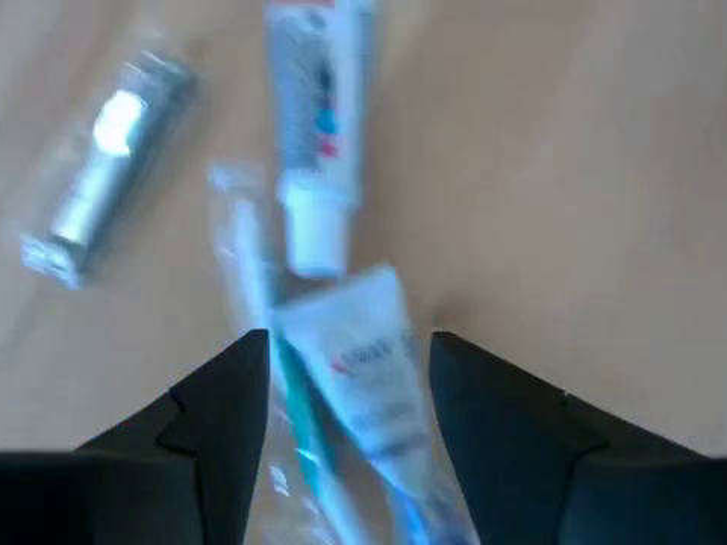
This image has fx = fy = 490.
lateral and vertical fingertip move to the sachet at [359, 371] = 0.003 m to the right / 0.017 m down
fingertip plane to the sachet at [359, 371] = 0.020 m
